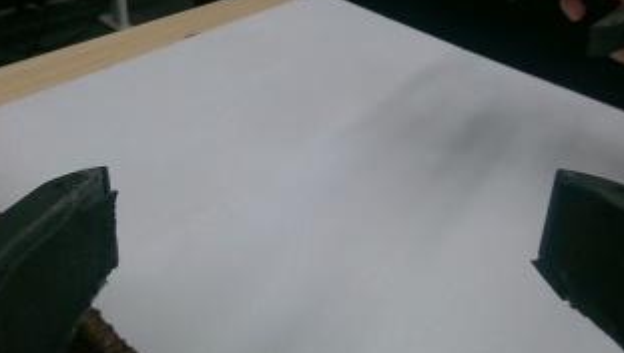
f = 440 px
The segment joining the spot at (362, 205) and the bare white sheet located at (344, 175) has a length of 3.6 cm.
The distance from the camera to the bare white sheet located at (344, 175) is 38.3 cm.
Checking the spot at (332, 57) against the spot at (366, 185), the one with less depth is the spot at (366, 185).
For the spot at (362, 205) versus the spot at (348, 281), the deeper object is the spot at (362, 205).
